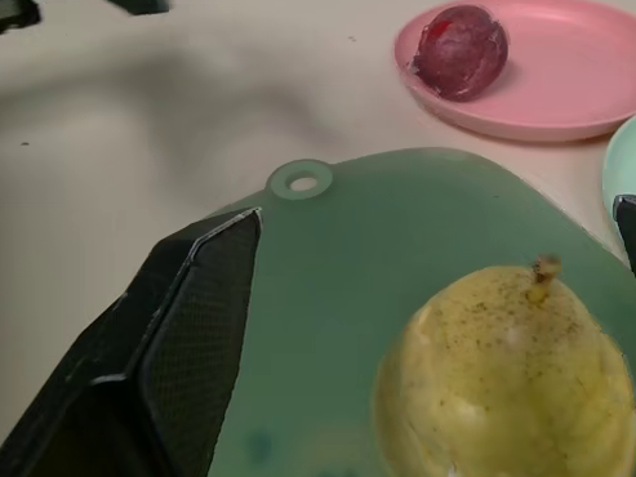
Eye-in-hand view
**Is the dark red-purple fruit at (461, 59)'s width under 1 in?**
No.

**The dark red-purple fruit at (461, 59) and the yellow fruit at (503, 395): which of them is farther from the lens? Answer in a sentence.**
As for the dark red-purple fruit at (461, 59) and the yellow fruit at (503, 395), the farther away is the dark red-purple fruit.

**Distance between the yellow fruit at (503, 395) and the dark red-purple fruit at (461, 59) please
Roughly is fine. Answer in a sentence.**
The distance separating the yellow fruit at (503, 395) and the dark red-purple fruit at (461, 59) is roughly 24 cm.

